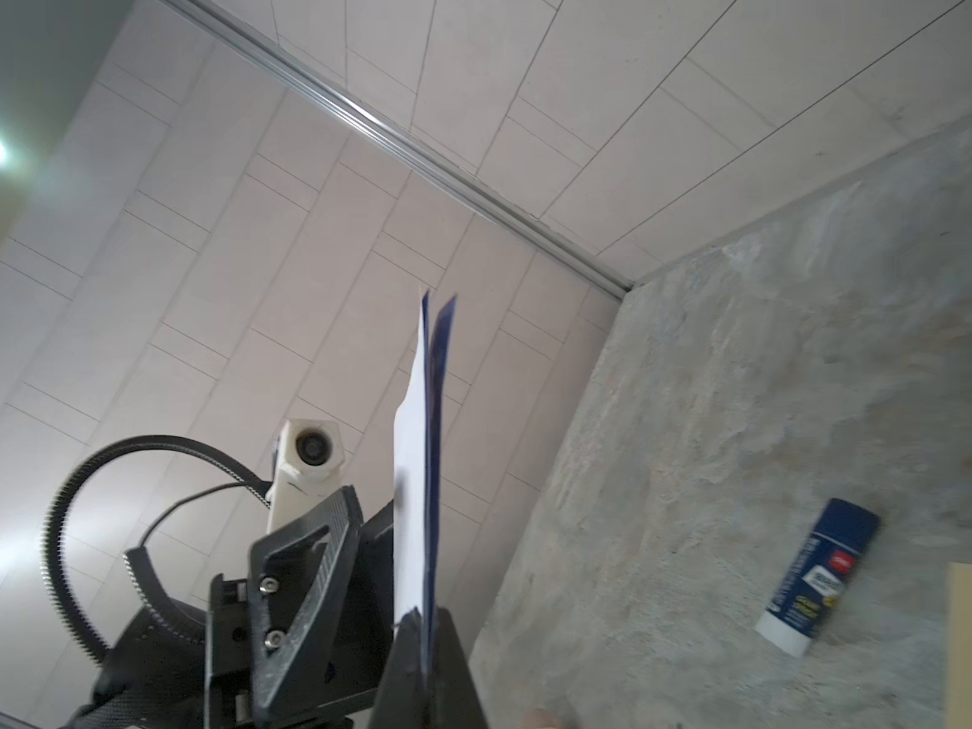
Distance of the glue stick from the lens?

around 26.0 cm

Give me the longest visible dimension of the glue stick.

around 9.8 cm

